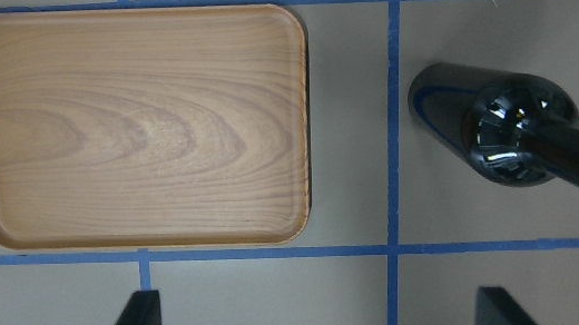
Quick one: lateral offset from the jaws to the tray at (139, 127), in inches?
left by 5.6
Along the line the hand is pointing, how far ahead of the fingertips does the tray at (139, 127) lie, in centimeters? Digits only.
32.6
